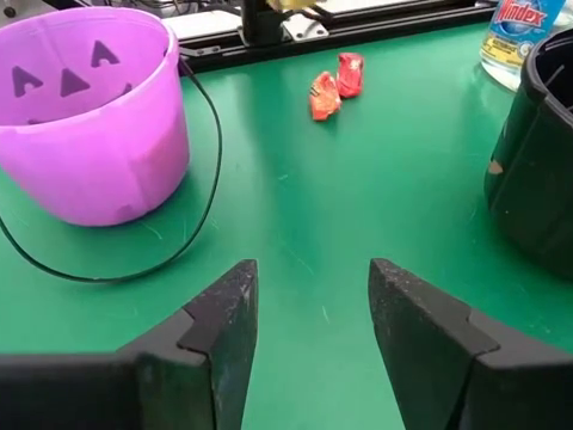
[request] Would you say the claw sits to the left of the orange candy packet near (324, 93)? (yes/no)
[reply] yes
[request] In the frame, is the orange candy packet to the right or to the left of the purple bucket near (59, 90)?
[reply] right
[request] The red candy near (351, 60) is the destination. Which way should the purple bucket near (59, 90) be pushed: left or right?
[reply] right
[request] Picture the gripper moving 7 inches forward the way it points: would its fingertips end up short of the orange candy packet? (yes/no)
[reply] yes
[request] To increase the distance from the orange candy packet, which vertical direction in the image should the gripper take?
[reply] down
